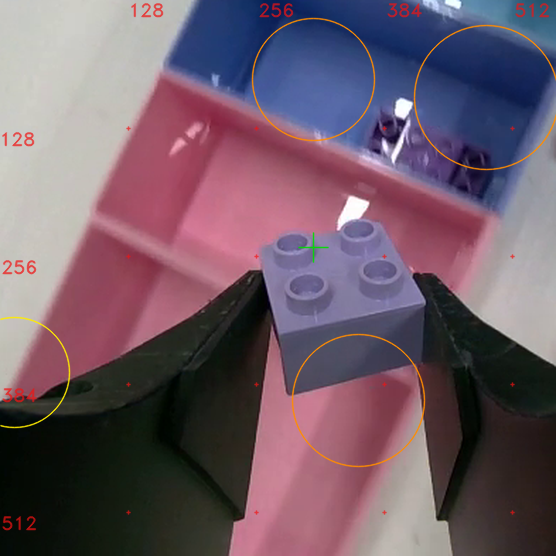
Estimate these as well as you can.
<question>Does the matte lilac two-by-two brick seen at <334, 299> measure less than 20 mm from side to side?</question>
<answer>no</answer>
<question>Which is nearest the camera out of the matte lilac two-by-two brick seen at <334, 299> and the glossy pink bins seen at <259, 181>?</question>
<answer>the matte lilac two-by-two brick</answer>
